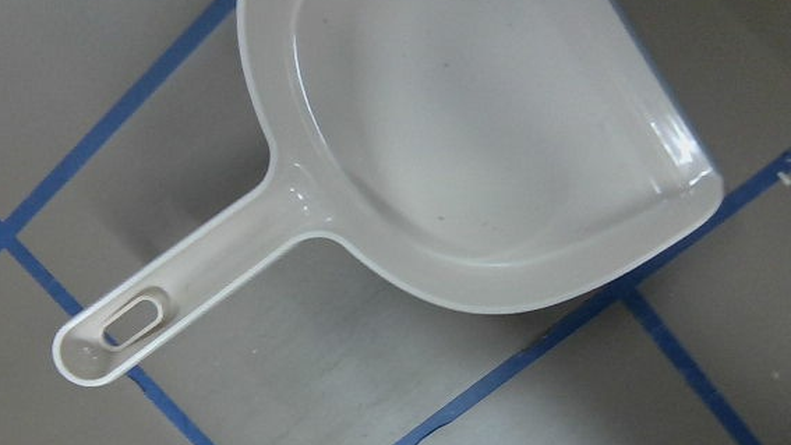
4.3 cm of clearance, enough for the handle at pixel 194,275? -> yes
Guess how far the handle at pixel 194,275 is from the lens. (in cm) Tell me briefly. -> About 29.1 cm from the camera.
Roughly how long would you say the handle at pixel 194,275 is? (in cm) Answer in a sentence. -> That's around 12.8 cm.
